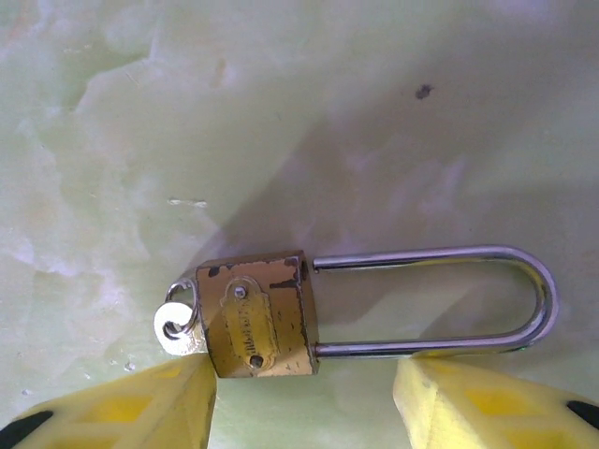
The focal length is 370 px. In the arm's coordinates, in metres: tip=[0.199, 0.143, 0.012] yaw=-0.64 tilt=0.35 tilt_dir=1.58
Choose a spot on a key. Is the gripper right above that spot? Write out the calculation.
Key: pixel (170, 327)
Spot straight below the gripper: (308, 367)
Gap right in the picture ≈ -0.039 m
Gap up in the picture ≈ 0.009 m
Picture right, in the arm's axes = (cos(yaw), sin(yaw)) = (cos(-0.64), sin(-0.64)) = (0.802, -0.597)
Picture up, in the arm's axes = (-sin(yaw), cos(yaw)) = (0.597, 0.802)
Move = gap right × picture right + gap up × picture up = -0.039 × (0.802, -0.597) + 0.009 × (0.597, 0.802) = (-0.026, 0.031) m
New position = tip + move = (0.199, 0.143) + (-0.026, 0.031) = (0.173, 0.174) m
Length of the move = √((-0.026)² + 0.031²) = 0.040 m
Lined up (within 0.02 m)? 0.040 ≥ 0.02, so no
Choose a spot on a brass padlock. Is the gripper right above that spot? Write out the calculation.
Brass padlock: pixel (257, 313)
Spot straight below the gripper: (308, 367)
Gap right in the picture ≈ -0.010 m
Gap up in the picture ≈ 0.017 m
Picture right, in the arm's axes = (cos(yaw), sin(yaw)) = (cos(-0.64), sin(-0.64)) = (0.802, -0.597)
Picture up, in the arm's axes = (-sin(yaw), cos(yaw)) = (0.597, 0.802)
Move = gap right × picture right + gap up × picture up = -0.010 × (0.802, -0.597) + 0.017 × (0.597, 0.802) = (0.002, 0.020) m
New position = tip + move = (0.199, 0.143) + (0.002, 0.020) = (0.201, 0.163) m
Length of the move = √(0.002² + 0.020²) = 0.02010 m
Lined up (within 0.02 m)? 0.02010 ≥ 0.02, so no
